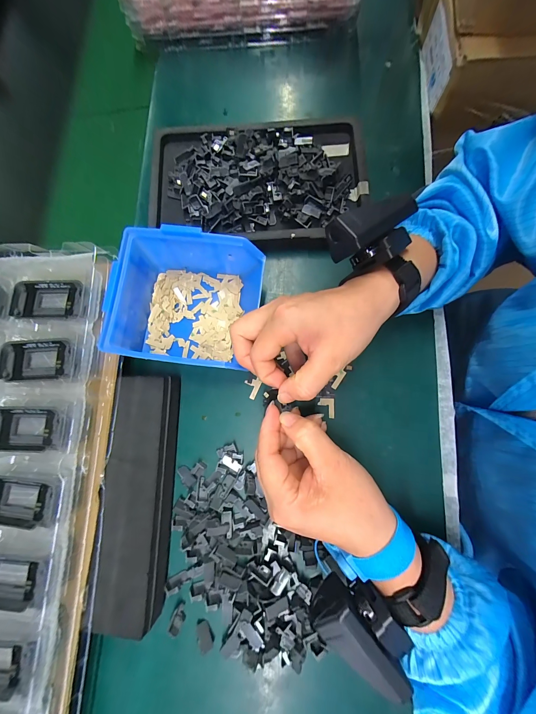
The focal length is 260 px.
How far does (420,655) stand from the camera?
0.180 m

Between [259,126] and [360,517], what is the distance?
0.410 meters

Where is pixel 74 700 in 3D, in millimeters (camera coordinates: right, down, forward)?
(-157, 279, 214)

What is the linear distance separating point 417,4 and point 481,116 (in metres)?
0.205

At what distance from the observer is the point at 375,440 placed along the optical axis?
268mm

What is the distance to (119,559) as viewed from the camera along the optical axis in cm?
22.9

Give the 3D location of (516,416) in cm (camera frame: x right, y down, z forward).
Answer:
(19.7, 4.7, 20.9)

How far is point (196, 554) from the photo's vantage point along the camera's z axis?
0.838ft

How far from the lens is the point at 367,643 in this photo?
0.167m

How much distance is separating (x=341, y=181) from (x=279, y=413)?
0.274 meters

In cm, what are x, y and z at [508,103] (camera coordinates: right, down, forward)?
(27.5, -29.1, 30.2)

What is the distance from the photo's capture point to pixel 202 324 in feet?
0.952

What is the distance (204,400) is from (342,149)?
1.113 feet

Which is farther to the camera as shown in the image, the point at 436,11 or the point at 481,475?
the point at 436,11

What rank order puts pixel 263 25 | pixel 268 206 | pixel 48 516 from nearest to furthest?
pixel 48 516, pixel 268 206, pixel 263 25

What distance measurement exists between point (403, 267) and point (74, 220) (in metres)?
0.560

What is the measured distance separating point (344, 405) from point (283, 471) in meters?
0.120

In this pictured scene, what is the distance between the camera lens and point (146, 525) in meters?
0.233

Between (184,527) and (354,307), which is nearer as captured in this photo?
(354,307)

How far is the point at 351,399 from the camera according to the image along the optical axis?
277 millimetres

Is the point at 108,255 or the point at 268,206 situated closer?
the point at 108,255

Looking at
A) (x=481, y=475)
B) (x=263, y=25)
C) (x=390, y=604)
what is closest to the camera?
(x=390, y=604)

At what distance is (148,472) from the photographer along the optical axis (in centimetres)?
24.1
